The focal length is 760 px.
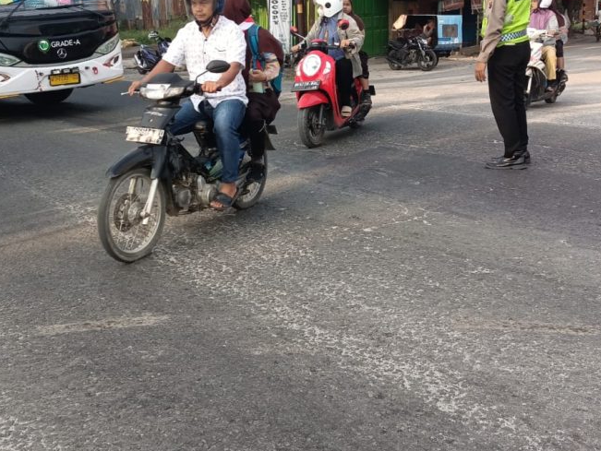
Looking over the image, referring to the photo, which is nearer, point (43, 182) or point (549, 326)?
point (549, 326)

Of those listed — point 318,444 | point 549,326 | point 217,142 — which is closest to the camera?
point 318,444

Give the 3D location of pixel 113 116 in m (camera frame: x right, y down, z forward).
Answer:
(-2.71, -1.57, 10.84)

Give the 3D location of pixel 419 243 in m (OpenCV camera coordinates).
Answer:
(0.73, 0.10, 4.78)

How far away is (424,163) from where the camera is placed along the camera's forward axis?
7.11 metres

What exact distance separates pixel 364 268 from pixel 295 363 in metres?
1.22

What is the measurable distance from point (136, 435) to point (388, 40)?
22584 mm

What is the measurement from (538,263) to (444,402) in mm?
1723

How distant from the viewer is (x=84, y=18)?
35.0 ft

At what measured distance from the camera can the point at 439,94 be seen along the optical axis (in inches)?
504

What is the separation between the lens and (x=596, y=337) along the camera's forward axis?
3415 mm

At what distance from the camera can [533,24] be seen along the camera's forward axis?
10204 mm

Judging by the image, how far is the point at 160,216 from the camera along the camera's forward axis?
4.69 meters

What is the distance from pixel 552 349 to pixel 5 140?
7.62 meters

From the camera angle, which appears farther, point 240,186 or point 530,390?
point 240,186

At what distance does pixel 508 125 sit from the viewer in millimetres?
6815

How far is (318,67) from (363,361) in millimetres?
5133

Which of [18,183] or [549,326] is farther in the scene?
[18,183]

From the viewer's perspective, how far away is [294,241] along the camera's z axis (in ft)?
16.1

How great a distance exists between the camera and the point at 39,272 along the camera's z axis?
14.5 ft

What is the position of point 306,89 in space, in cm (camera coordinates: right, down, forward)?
(6, -143, 789)

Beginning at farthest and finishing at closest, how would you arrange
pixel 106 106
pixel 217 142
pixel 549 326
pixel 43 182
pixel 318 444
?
pixel 106 106
pixel 43 182
pixel 217 142
pixel 549 326
pixel 318 444

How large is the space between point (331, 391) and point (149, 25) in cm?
3692
